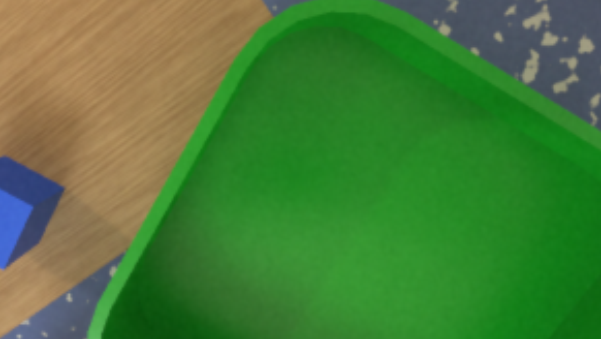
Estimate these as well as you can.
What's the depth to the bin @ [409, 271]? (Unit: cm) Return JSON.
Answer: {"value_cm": 28.0}
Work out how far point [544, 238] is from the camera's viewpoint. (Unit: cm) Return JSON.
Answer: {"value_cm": 28.1}
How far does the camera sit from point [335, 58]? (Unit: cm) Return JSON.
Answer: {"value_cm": 25.2}
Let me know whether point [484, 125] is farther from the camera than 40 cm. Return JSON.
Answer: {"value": false}
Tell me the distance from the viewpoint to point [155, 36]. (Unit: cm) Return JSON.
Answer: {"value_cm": 24.6}
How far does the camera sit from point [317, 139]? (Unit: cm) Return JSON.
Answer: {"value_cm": 26.0}
